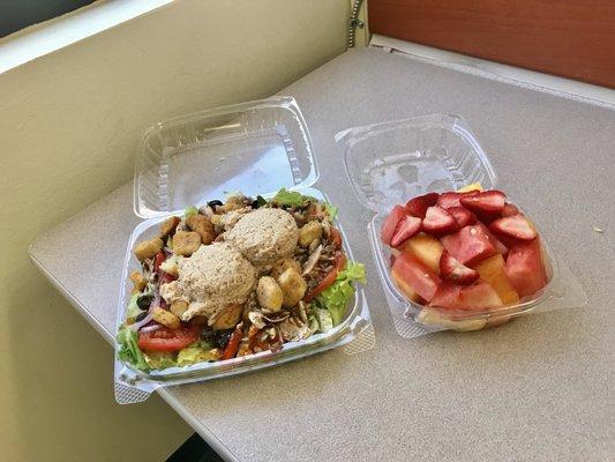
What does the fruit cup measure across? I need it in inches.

5.2 inches

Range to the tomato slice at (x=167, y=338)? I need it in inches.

28.0 inches

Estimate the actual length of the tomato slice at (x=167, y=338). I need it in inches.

2.0 inches

